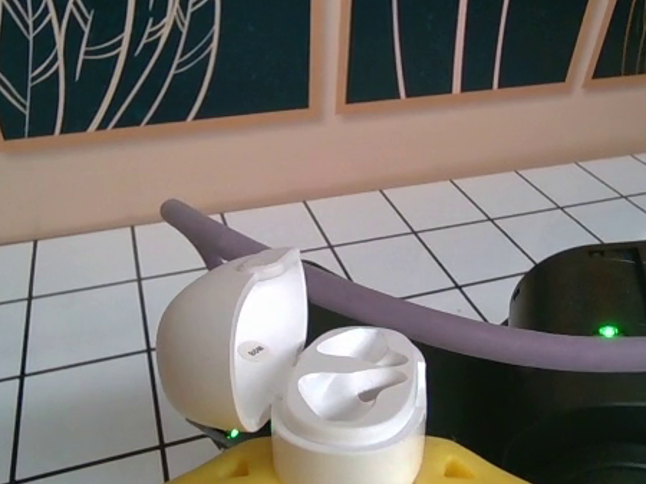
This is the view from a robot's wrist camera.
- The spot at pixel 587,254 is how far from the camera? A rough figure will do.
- Approximately 174 mm.
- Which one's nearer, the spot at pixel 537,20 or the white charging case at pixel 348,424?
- The white charging case at pixel 348,424.
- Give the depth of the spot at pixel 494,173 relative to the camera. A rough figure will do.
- Approximately 780 mm.
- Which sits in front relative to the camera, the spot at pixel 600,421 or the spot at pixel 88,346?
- The spot at pixel 600,421.
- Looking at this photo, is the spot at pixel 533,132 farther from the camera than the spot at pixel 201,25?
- Yes.
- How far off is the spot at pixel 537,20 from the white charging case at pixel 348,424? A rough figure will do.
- Approximately 714 mm.
